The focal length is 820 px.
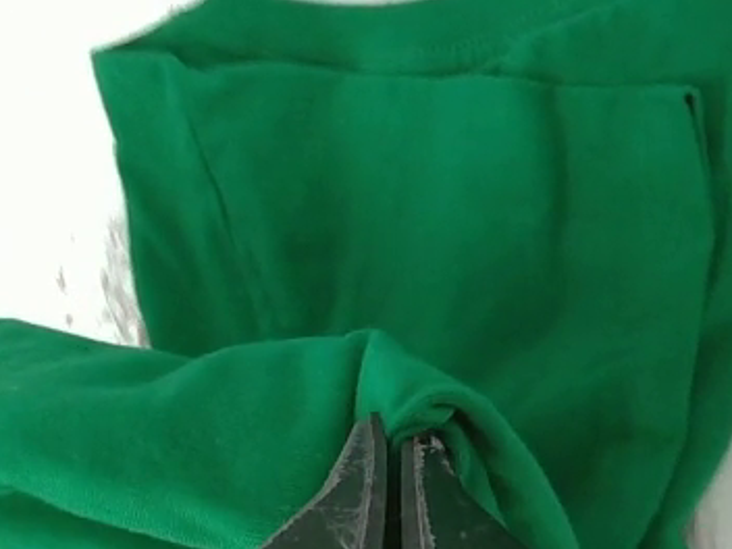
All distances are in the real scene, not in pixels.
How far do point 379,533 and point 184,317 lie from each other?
0.208 metres

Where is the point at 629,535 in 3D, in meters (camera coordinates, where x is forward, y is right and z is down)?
(0.198, 0.066, 0.066)

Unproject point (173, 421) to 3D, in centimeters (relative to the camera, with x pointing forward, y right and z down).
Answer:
(16.1, -3.8, 2.9)

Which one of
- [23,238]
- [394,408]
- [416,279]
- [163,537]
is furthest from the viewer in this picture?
[23,238]

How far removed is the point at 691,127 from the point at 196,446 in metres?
0.136

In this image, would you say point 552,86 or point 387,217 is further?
point 387,217

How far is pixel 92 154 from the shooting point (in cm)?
34.1

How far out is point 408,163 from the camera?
0.242 meters

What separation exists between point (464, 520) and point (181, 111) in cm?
22.1

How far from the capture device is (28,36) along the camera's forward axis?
365 mm

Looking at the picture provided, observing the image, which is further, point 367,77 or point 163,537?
point 367,77

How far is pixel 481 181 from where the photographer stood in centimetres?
22.6

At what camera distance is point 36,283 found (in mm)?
365

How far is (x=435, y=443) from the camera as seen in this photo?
0.430 ft

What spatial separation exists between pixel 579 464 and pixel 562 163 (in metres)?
0.079

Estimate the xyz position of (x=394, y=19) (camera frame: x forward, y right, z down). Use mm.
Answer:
(251, 9, -77)

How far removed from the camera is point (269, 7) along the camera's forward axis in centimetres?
27.7

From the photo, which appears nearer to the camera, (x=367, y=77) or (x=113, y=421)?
(x=113, y=421)

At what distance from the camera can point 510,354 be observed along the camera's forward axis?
22.0cm

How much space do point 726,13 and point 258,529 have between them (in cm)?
15.8

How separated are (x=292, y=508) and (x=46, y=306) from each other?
248mm

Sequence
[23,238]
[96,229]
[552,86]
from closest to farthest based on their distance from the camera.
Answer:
1. [552,86]
2. [96,229]
3. [23,238]

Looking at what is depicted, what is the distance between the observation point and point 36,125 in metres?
0.363
